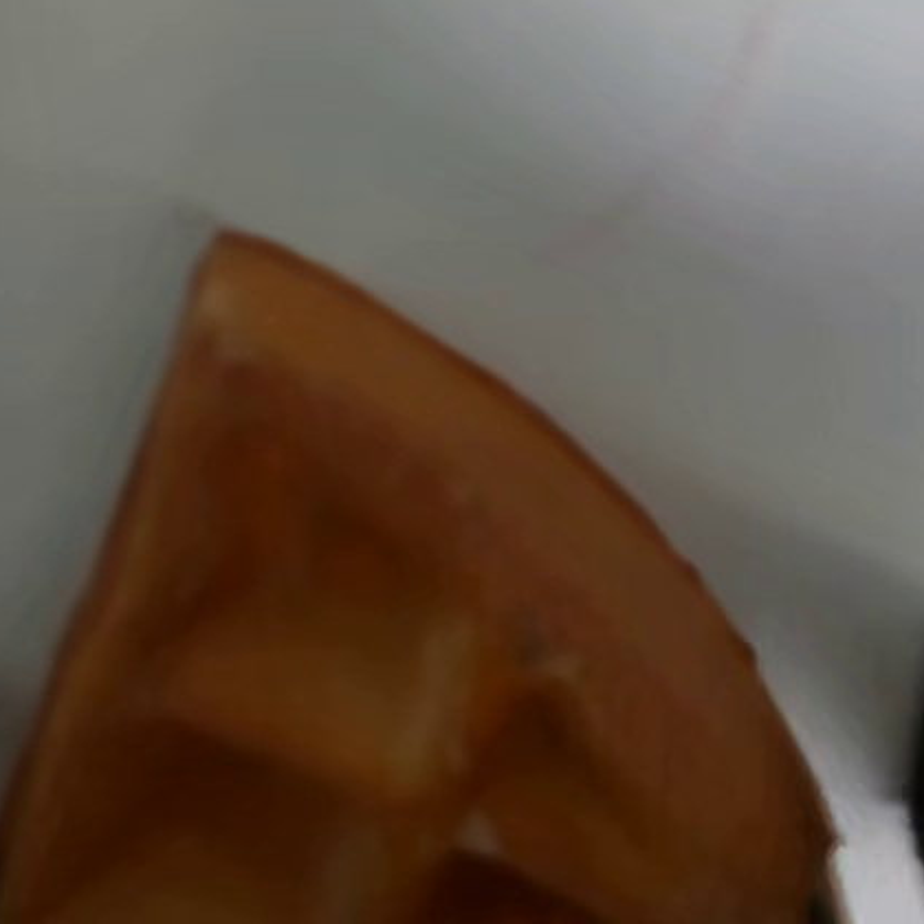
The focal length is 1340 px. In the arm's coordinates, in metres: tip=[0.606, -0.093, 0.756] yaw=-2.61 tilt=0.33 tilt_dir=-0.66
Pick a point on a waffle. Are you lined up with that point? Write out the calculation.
Waffle: pixel (397, 683)
Spot straight below the gripper: (406, 731)
Error right in the picture ~ 0.000 m
Error up in the picture ~ 0.010 m
Picture right, in the arm's axes = (cos(yaw), sin(yaw)) = (cos(-2.61), sin(-2.61)) = (-0.862, -0.507)
Picture up, in the arm's axes = (-sin(yaw), cos(yaw)) = (0.507, -0.862)
Move = error right * picture right + error up * picture up = 0.000 * (-0.862, -0.507) + 0.010 * (0.507, -0.862) = (0.005, -0.009) m
Goal = tip + move = (0.606, -0.093) + (0.005, -0.009) = (0.611, -0.102) m
Length of the move = sqrt(0.005**2 + (-0.009)**2) = 0.010 m
Lined up (within 0.02 m)? 0.010 < 0.02, so yes
